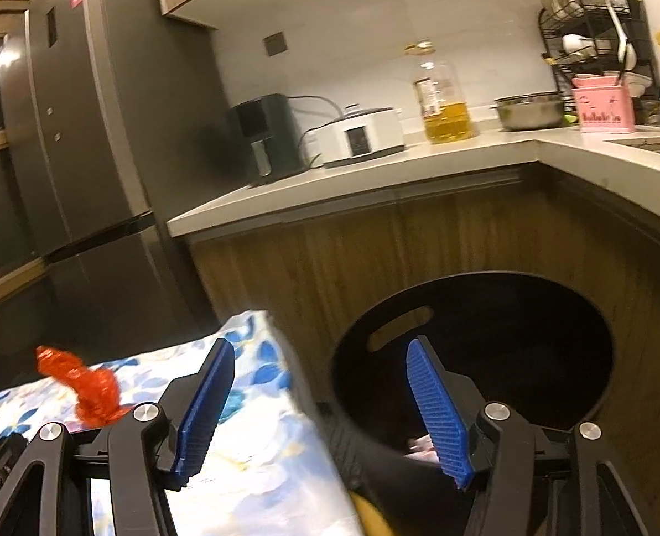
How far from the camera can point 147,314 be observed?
0.92 m

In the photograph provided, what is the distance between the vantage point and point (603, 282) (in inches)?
16.63

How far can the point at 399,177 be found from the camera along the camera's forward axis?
0.71m

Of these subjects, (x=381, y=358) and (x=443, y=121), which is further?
(x=443, y=121)

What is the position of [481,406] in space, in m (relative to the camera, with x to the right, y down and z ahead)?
(0.040, 0.037, 0.079)

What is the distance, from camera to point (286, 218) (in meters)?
0.83

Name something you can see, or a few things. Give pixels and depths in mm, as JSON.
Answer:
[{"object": "black bin", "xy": [597, 359], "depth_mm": 193}]

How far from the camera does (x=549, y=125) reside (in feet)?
2.71

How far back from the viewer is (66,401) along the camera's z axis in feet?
1.24

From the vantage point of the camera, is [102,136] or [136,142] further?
[136,142]

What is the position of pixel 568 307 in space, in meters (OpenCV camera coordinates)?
(0.210, 0.036, 0.246)

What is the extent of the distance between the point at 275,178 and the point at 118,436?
3.532 ft

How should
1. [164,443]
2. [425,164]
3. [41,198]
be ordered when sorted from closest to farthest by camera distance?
1. [164,443]
2. [425,164]
3. [41,198]

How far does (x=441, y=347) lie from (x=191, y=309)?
810 millimetres

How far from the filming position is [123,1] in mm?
686

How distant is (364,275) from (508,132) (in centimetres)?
63.8

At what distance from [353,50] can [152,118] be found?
0.76 m

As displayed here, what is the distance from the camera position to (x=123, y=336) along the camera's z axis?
1.01 m
